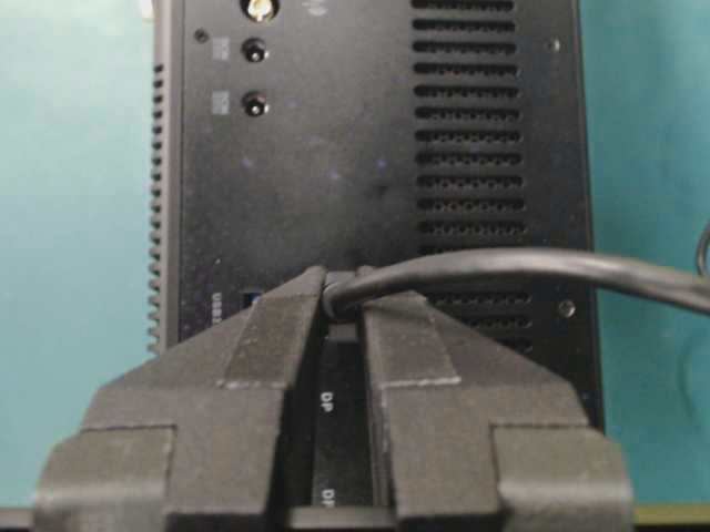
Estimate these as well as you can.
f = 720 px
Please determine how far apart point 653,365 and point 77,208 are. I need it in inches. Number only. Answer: 12.2
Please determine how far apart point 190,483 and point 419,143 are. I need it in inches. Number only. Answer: 5.2
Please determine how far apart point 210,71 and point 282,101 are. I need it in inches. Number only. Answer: 0.8
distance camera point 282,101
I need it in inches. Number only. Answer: 7.4
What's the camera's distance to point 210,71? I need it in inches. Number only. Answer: 7.3
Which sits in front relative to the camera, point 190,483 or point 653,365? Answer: point 190,483
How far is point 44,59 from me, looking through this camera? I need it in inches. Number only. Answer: 14.1
